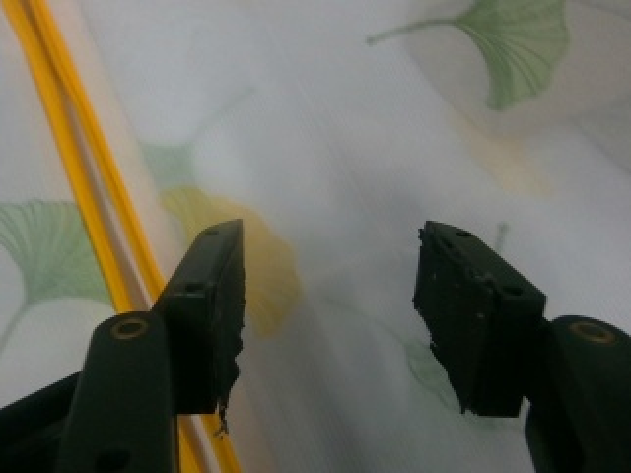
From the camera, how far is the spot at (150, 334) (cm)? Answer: It's about 7 centimetres away.
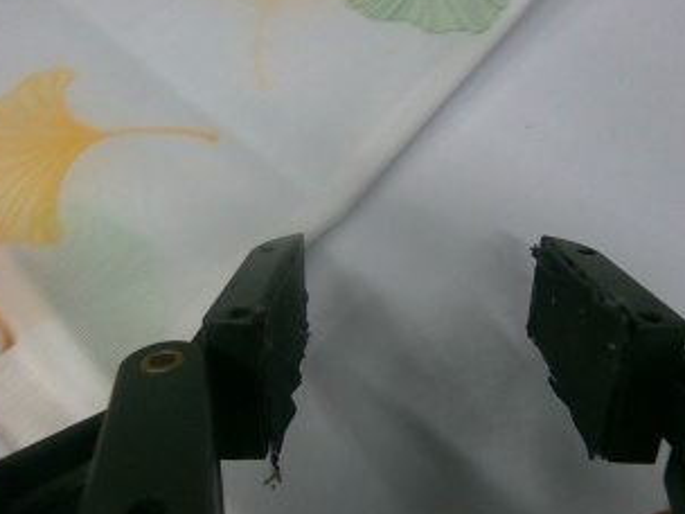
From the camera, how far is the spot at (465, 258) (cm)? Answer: It's about 13 centimetres away.
